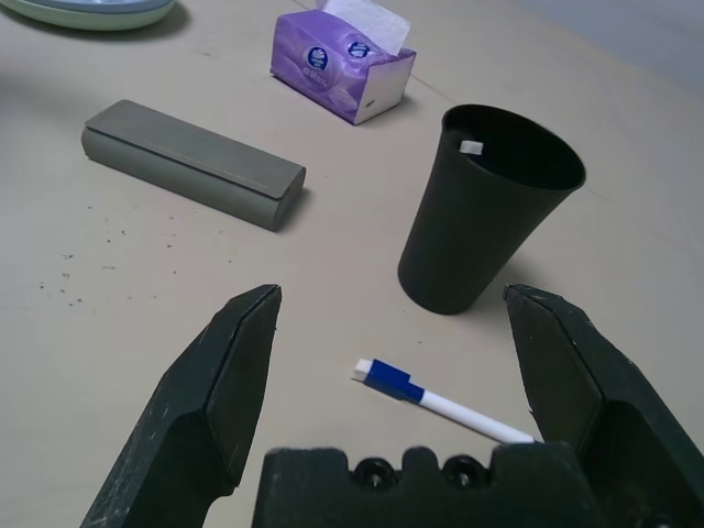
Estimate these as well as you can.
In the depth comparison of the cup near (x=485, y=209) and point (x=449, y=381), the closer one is the cup near (x=485, y=209).
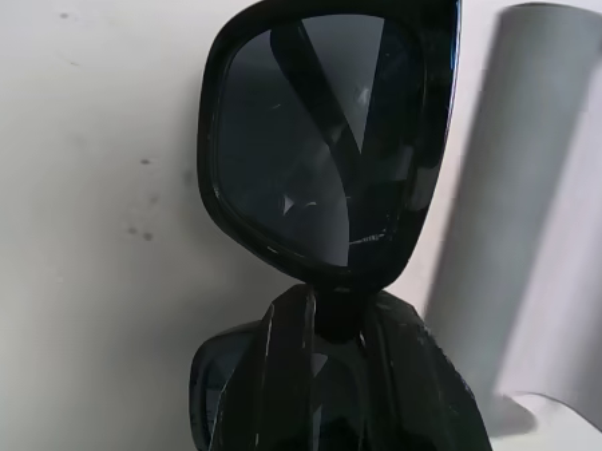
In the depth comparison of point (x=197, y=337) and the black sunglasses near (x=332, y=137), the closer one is the black sunglasses near (x=332, y=137).
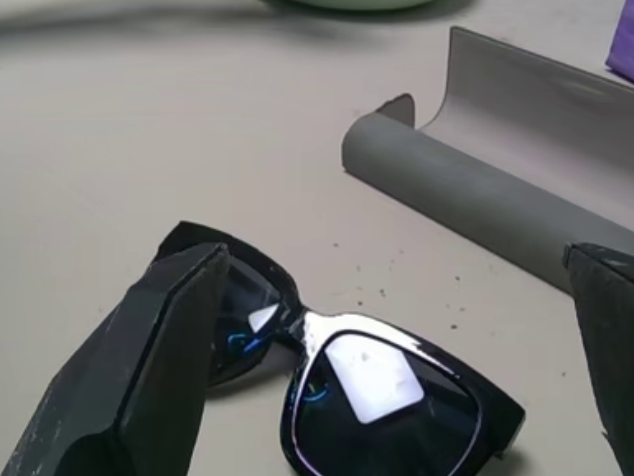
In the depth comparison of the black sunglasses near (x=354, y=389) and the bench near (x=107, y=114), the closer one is the black sunglasses.
